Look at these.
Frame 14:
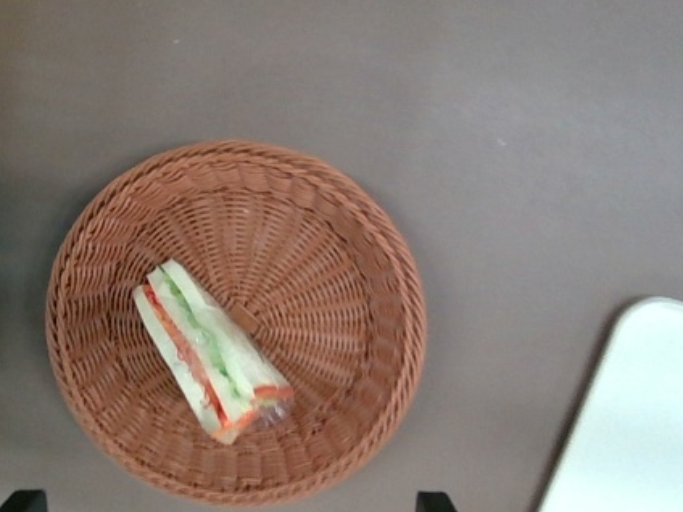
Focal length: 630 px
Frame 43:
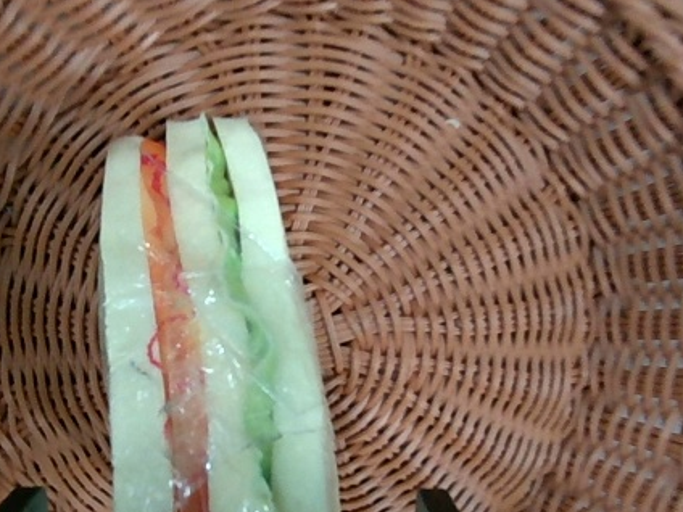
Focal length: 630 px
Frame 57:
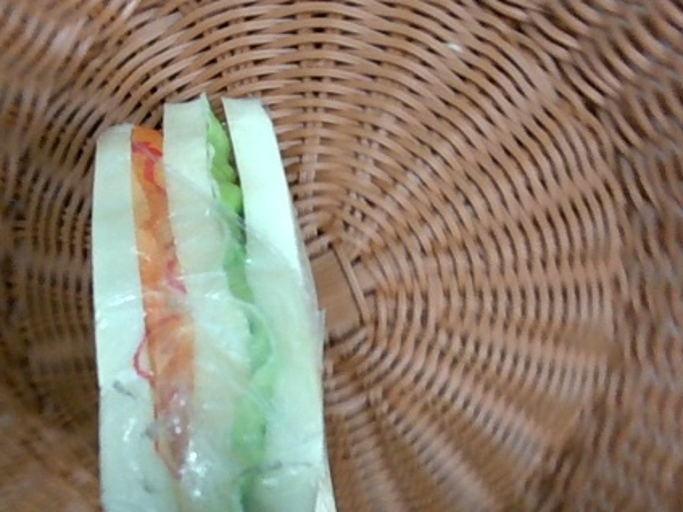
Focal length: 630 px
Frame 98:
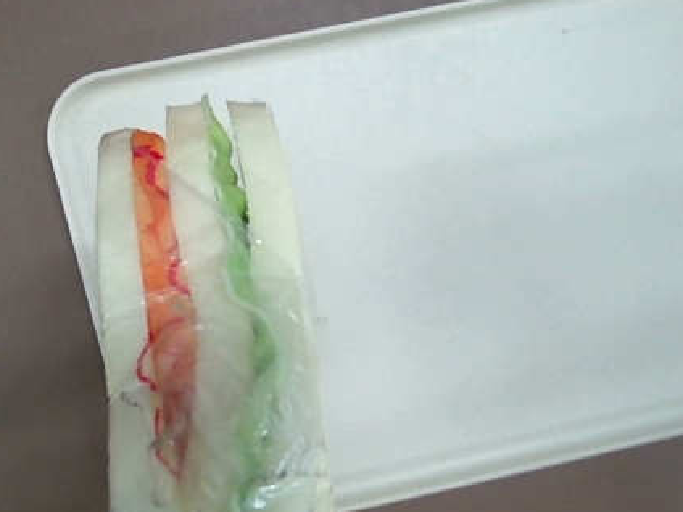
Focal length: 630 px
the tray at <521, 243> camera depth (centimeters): 36.8
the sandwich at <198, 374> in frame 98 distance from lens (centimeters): 12.2
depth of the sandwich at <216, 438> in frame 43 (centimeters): 13.0
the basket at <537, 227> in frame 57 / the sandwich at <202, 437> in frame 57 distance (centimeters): 14.6
